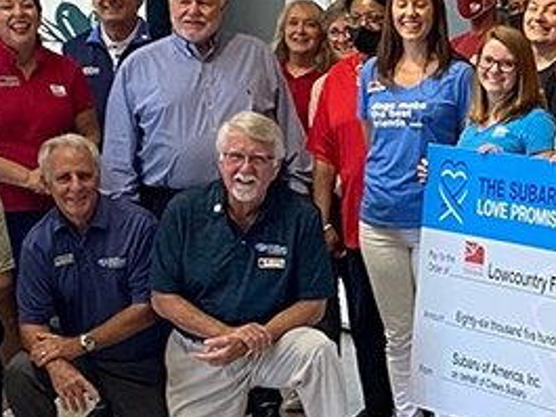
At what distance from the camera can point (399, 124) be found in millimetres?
5468

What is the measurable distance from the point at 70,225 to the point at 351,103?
1147mm

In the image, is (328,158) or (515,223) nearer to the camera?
(515,223)

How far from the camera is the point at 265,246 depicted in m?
5.17

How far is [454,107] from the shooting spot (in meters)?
5.46

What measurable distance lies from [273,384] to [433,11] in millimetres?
1336

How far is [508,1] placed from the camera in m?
6.05

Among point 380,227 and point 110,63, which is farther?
point 110,63

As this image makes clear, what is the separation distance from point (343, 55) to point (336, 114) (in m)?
0.70

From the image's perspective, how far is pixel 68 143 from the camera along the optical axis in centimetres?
540

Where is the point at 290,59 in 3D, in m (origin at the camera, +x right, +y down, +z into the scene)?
(0.05, -0.61, 6.78)

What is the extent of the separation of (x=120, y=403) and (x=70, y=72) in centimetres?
144

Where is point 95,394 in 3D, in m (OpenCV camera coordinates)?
(-0.57, 0.59, 5.28)

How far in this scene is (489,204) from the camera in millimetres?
4978

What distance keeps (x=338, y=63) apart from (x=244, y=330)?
1362 mm

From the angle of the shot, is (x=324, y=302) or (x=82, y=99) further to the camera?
(x=82, y=99)

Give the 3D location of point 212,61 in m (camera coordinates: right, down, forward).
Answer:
(-0.23, -0.52, 5.89)

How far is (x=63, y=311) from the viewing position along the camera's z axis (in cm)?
546

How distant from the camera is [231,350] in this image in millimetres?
5104

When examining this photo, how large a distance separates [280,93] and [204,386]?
4.12ft

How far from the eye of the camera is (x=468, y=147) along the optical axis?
5112mm
